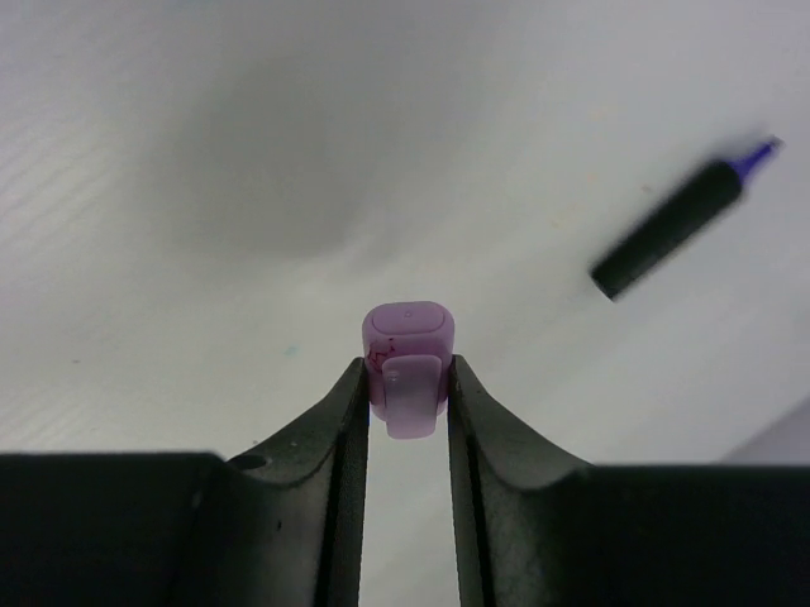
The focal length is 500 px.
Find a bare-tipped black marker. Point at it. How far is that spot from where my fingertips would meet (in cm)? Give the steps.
Where the fingertips would meet: pixel (406, 367), depth: about 14.9 cm
Bare-tipped black marker: pixel (713, 190), depth: about 21.4 cm
Forward = object depth - fingertip depth = 21.4 - 14.9 = 6.5 cm
Right of the fingertips: about 13.3 cm
Down from the fingertips: about -6.9 cm
Straight-line distance = sqrt(forward^2 + right^2 + down^2) = sqrt(6.5^2 + 13.3^2 + (-6.9)^2) = 16.3 cm
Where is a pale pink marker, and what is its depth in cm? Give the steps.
Location: (409, 335)
Opposite edges: (368, 369), (447, 369)
Size in pixels = 447 - 368 = 79 px
Real size: about 2.1 cm
Depth = focal length * real size / size in pixels = 500 * 2.1 / 79 = 13.3 cm
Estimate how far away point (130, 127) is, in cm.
11.4
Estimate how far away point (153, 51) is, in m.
0.107
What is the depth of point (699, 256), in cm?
27.0
